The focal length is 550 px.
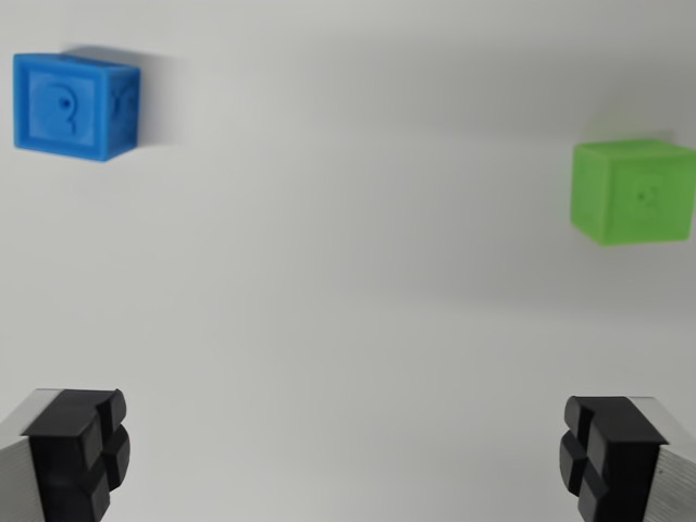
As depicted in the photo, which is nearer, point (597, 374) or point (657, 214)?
point (657, 214)

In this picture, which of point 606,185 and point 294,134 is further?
point 294,134

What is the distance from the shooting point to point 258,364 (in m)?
0.429

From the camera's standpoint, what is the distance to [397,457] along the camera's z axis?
1.493 feet

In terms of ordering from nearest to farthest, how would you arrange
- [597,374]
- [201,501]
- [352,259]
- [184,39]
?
1. [184,39]
2. [352,259]
3. [597,374]
4. [201,501]

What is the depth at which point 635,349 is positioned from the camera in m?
0.420

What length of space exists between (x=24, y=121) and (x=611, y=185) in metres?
0.346

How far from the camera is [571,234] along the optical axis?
0.391 meters

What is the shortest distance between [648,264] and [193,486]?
0.400 m

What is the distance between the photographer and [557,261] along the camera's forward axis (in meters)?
0.398

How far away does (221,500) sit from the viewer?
1.542ft

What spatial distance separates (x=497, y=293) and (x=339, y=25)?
0.704 ft

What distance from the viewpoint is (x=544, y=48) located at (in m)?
0.352

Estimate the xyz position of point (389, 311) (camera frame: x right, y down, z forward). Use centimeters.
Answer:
(2.5, 3.7, 41.3)

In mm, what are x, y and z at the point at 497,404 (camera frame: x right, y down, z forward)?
(111, 112, 438)

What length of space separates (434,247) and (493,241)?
0.137 feet

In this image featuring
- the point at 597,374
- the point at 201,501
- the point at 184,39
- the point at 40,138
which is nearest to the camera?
the point at 40,138

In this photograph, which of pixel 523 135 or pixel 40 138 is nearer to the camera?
pixel 40 138

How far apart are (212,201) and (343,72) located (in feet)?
0.413

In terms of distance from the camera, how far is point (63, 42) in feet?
1.164

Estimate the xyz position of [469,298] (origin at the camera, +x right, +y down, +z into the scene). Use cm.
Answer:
(8.3, 2.7, 40.9)

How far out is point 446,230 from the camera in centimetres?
39.2

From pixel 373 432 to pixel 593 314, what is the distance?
0.193 metres
